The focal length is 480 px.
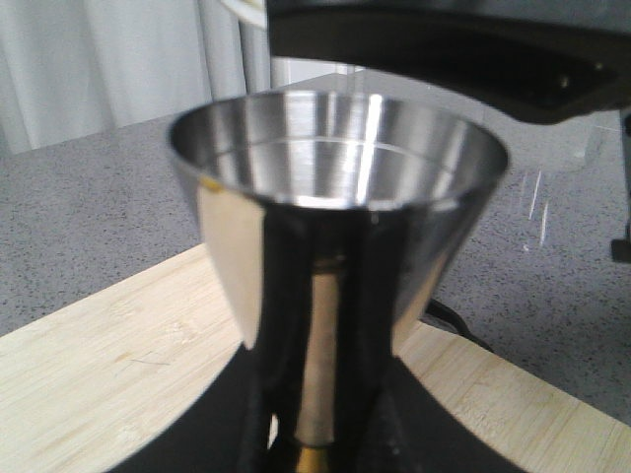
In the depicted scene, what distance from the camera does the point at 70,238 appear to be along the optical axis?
1.257ft

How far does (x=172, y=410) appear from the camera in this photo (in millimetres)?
221

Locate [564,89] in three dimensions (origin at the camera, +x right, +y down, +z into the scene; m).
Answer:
(0.048, -0.025, 0.096)

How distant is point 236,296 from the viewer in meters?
0.071

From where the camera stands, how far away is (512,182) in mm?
466

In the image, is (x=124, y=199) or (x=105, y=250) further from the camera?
(x=124, y=199)

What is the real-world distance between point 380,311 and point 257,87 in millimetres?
739

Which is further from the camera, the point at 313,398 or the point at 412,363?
the point at 412,363

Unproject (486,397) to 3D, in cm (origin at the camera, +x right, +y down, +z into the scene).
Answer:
(7.8, 8.3, 22.5)

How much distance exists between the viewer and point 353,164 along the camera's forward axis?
0.111 meters

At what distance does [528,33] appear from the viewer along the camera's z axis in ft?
0.260

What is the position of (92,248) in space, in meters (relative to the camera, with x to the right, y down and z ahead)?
(-0.169, 0.024, 0.370)

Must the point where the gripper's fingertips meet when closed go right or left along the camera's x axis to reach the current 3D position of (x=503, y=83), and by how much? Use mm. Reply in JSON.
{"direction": "right", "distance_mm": 41}

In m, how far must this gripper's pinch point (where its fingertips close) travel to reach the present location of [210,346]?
0.153

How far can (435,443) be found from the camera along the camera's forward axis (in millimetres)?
63

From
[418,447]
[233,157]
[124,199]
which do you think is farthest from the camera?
[124,199]

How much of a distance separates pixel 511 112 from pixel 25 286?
33.4 centimetres

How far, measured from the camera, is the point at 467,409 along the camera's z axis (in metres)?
0.220

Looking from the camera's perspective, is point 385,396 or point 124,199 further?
point 124,199

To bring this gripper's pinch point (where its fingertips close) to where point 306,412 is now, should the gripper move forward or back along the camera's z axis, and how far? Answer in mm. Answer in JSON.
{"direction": "back", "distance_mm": 42}

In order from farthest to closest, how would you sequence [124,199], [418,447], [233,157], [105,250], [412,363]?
[124,199] > [105,250] > [412,363] > [233,157] > [418,447]

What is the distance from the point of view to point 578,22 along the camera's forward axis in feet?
0.251

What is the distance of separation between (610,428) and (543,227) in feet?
0.684

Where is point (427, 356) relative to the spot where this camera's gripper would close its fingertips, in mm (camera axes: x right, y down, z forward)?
(57, 38, 132)

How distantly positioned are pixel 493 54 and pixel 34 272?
0.349 metres

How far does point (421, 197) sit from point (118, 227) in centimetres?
34.6
